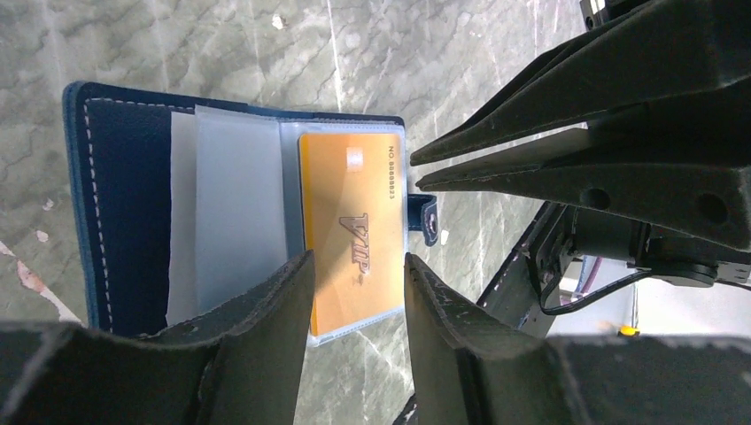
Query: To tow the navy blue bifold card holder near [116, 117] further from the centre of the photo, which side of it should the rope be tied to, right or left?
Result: left
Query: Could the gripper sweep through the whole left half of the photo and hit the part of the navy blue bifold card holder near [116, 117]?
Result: yes
